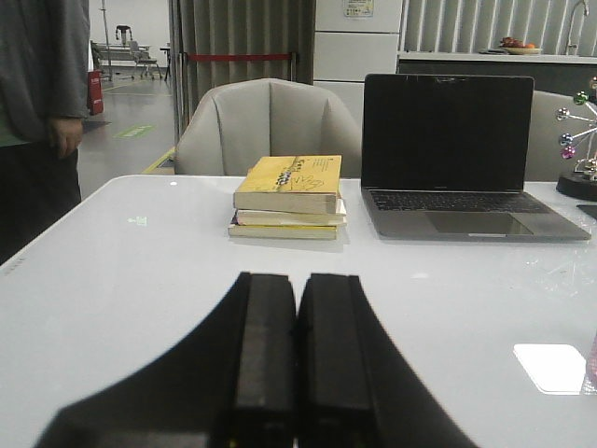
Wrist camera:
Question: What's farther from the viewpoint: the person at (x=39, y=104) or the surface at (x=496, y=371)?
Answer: the person at (x=39, y=104)

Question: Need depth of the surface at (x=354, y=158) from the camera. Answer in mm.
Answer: about 1125 millimetres

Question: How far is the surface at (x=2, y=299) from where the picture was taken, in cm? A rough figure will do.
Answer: about 49 centimetres

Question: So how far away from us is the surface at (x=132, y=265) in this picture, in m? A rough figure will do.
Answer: about 0.56 metres

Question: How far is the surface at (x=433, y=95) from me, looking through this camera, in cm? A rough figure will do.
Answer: about 81 centimetres

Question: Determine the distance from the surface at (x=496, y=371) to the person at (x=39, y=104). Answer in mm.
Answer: about 1072 millimetres

